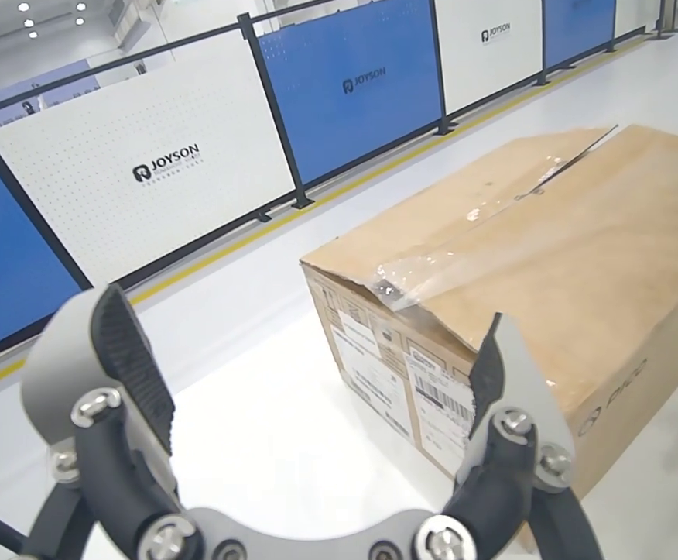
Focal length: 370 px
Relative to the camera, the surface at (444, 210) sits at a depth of 33.3 centimetres.
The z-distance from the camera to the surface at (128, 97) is 193.5 centimetres.
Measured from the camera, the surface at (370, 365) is 32.5 centimetres away.
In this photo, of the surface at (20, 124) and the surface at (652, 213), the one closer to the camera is the surface at (652, 213).
